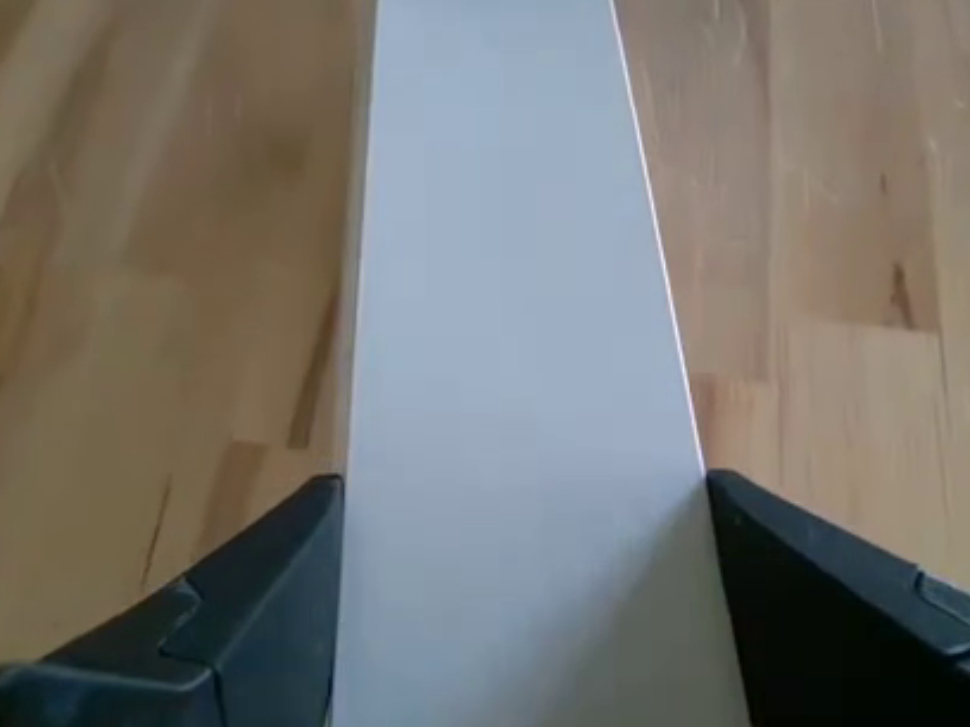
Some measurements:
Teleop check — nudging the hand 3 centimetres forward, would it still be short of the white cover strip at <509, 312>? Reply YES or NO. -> NO.
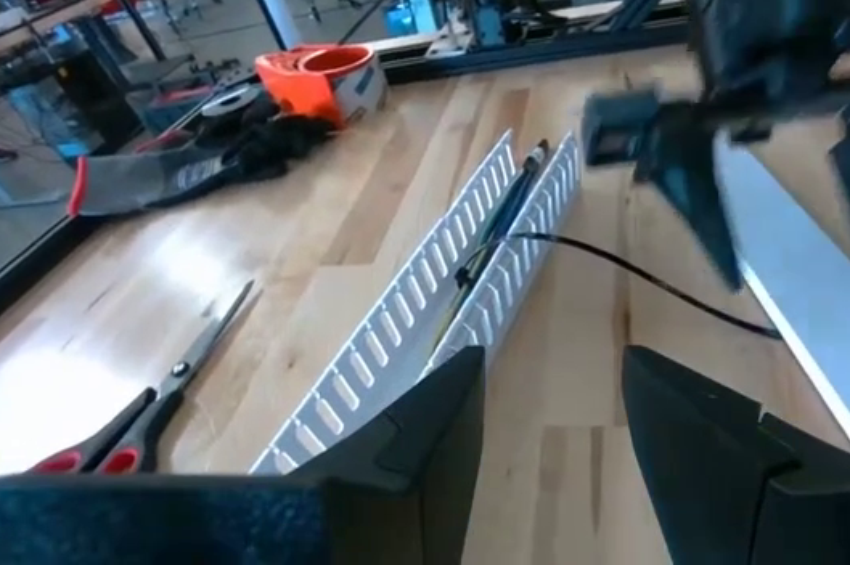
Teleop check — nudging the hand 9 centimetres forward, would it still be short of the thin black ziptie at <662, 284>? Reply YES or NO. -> YES.
